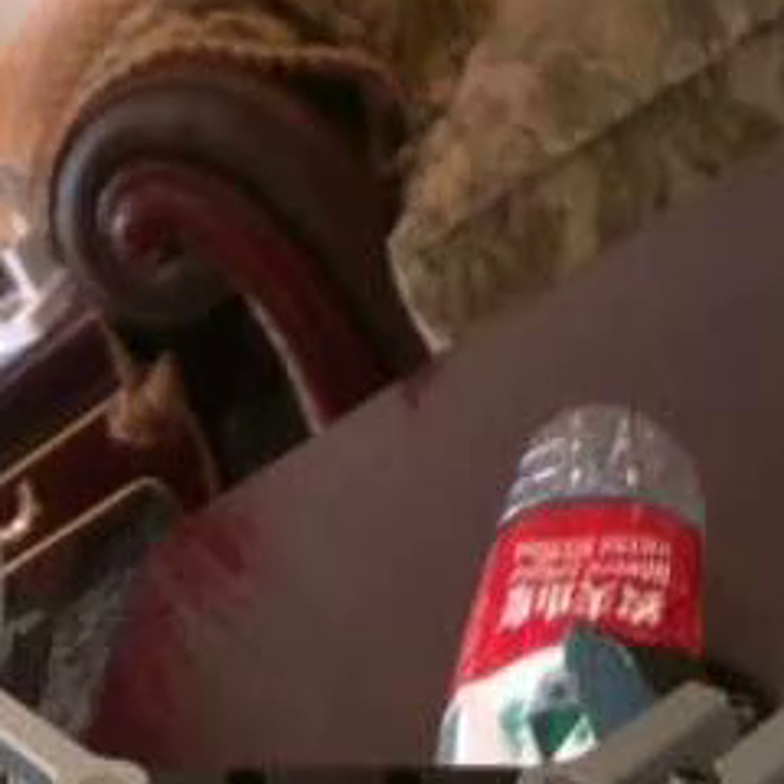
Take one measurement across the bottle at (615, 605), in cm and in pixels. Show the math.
Actual span ≈ 6.9 cm
Opposite edges: (486, 573), (701, 627)
Apparent span = √((701 − 486)² + (627 − 573)²) = 222 px
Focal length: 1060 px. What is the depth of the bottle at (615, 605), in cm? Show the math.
Depth = focal length × actual span ÷ apparent span = 1060 × 6.9 ÷ 222 = 32.9 cm
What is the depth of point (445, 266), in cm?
98.0
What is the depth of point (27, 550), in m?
1.392
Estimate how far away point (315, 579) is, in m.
0.537
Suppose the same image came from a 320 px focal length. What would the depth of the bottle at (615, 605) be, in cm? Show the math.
Depth = focal length × actual span ÷ apparent span = 320 × 6.9 ÷ 222 = 9.9 cm
